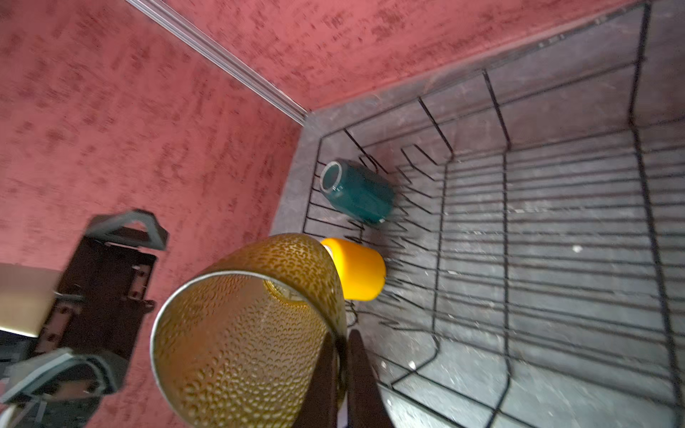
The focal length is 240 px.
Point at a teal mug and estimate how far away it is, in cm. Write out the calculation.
Position in the image: (360, 193)
Edges: (321, 171), (390, 210)
Apparent span = sqrt((390 - 321)^2 + (210 - 171)^2) = 79 px
Actual span: about 12.8 cm
Distance from the camera = focal length * actual span / apparent span = 240 * 12.8 / 79 = 38.9 cm
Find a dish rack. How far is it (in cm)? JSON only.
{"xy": [522, 324], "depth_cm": 27.3}
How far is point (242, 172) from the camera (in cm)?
72.5
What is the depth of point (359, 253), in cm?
35.5
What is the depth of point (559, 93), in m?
0.31
